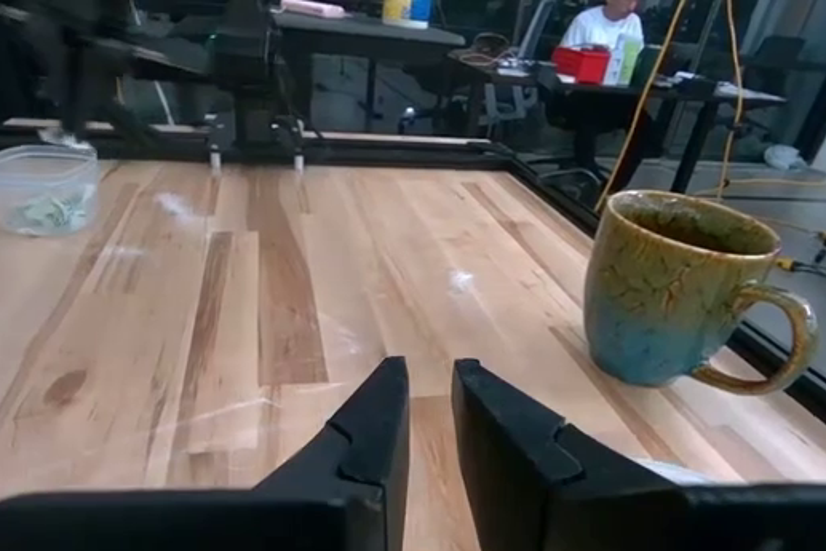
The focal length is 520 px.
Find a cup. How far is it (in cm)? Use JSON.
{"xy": [683, 261], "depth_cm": 28.8}
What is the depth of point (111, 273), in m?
0.416
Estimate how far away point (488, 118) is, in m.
2.954
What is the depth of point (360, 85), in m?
3.246
